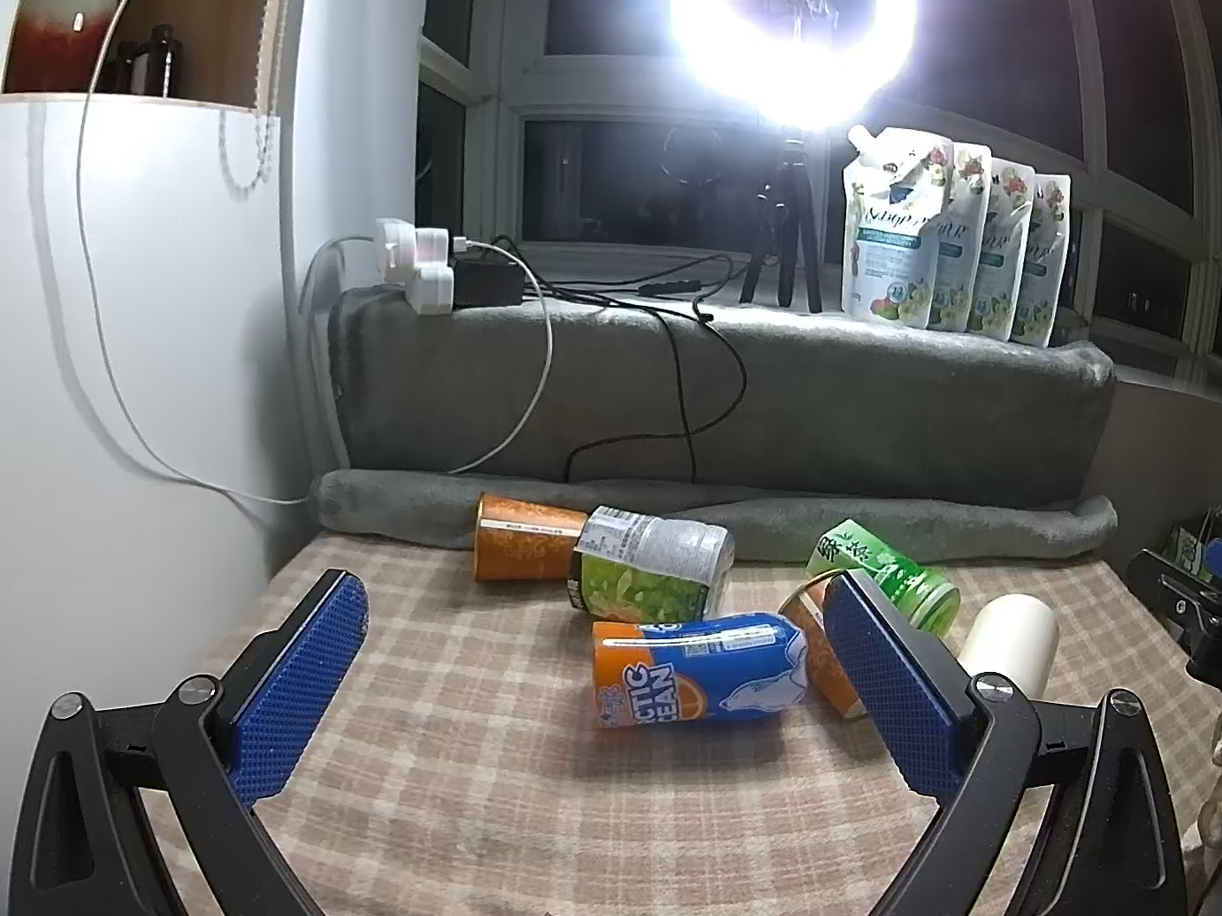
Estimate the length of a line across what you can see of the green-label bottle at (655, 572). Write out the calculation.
Real size ≈ 10.1 cm
Endpoints: (571, 558), (725, 584)
Apparent size = sqrt((725 - 571)^2 + (584 - 558)^2) = 156 px
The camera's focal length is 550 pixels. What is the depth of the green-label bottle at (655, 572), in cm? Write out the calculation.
Depth = focal length * real size / apparent size = 550 * 10.1 / 156 = 35.6 cm
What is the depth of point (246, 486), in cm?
41.6
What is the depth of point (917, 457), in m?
0.447
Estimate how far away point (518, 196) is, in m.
1.130
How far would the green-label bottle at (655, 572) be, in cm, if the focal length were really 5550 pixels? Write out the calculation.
Depth = focal length * real size / apparent size = 5550 * 10.1 / 156 = 359.3 cm
